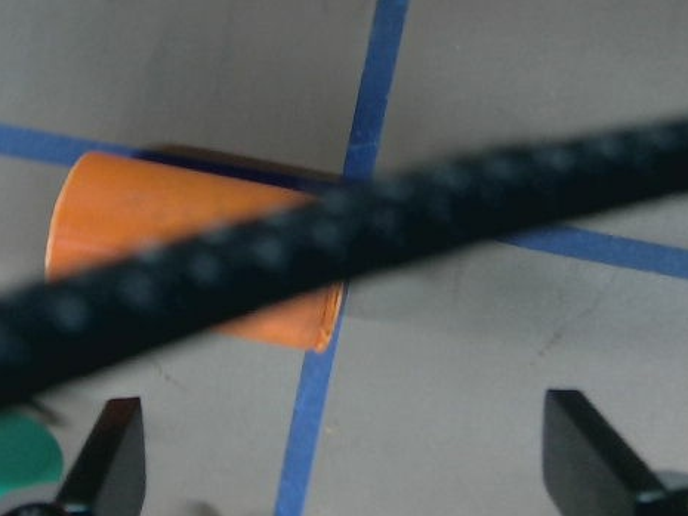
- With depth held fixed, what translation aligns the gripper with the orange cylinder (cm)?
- 5.8 centimeters to the left and 4.2 centimeters up.
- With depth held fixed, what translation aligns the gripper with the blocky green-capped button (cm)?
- 9.9 centimeters to the left and 3.5 centimeters down.
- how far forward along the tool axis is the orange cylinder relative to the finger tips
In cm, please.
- 3.6 centimeters.
